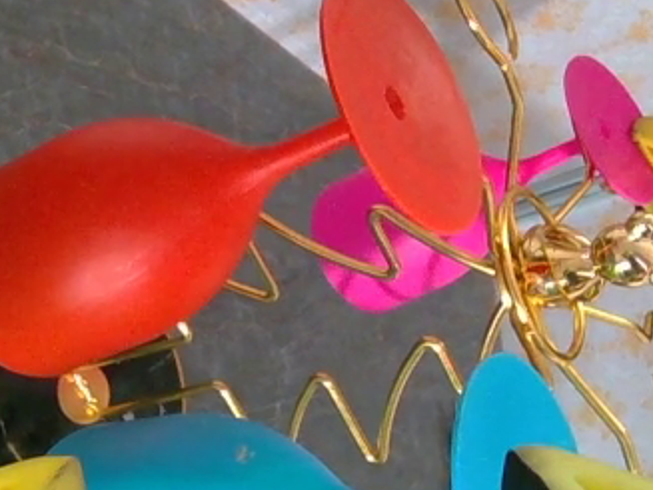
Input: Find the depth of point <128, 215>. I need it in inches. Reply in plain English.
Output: Point <128, 215> is at a depth of 9.2 in.
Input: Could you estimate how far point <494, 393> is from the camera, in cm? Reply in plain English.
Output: From the lens, point <494, 393> is about 20.1 cm away.
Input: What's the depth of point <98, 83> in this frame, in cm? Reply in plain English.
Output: Point <98, 83> appears at a camera distance of 54.2 cm.
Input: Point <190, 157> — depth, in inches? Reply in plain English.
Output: The camera sees point <190, 157> at a depth of 9.3 in.
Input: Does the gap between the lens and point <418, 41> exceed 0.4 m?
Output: no
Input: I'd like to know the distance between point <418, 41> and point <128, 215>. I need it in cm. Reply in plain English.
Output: Straight-line distance, point <418, 41> to point <128, 215>: 10.0 cm.
